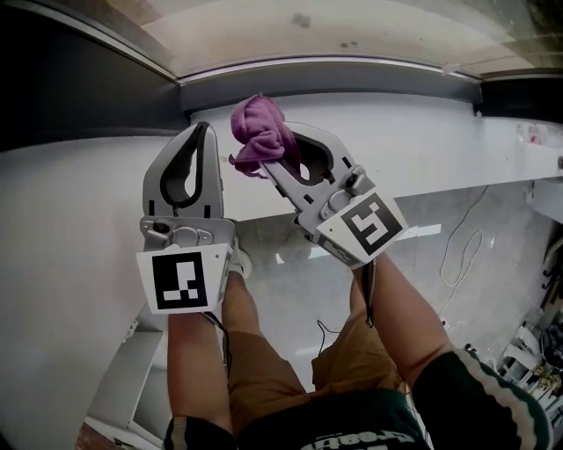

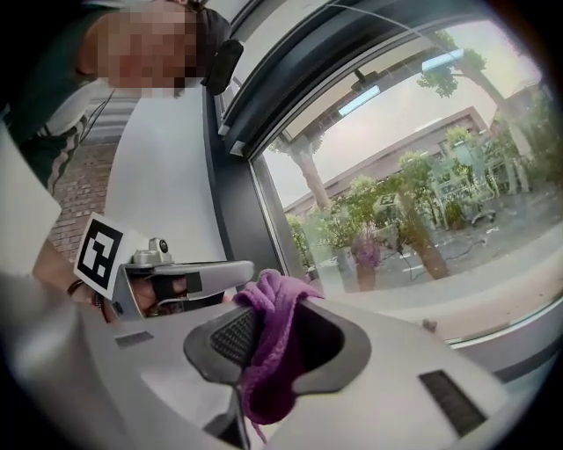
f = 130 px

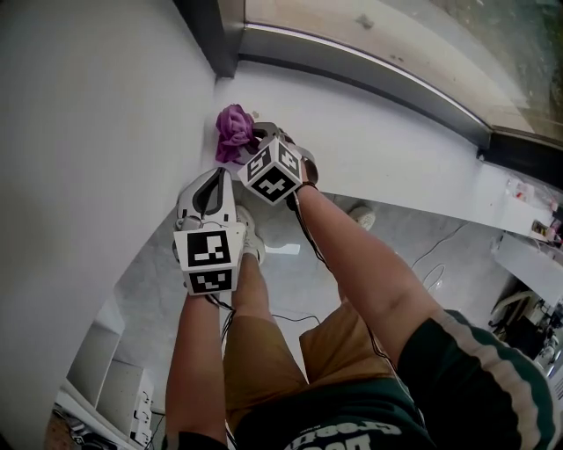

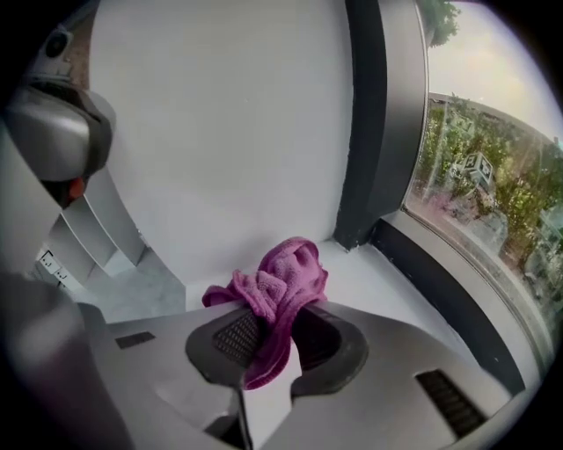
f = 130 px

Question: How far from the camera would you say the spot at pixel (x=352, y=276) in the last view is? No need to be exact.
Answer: 17 centimeters

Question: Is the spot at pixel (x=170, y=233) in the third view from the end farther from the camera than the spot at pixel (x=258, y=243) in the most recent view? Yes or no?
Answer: yes

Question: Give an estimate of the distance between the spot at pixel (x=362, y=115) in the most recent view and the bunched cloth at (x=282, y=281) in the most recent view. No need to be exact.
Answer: 18 centimeters

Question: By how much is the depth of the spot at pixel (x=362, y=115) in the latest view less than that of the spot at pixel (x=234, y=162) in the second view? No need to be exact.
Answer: 23 centimeters

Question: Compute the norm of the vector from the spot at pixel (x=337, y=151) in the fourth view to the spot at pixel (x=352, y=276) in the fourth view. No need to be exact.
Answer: 16 centimeters

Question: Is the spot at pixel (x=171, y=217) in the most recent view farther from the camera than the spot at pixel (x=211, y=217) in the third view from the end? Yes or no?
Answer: no

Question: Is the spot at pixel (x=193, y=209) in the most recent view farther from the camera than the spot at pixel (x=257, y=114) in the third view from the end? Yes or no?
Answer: no

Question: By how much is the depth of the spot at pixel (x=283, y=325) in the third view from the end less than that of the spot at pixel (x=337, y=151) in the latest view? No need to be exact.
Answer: 6 centimeters

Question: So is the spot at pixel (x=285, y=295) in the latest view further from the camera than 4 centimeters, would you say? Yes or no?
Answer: yes

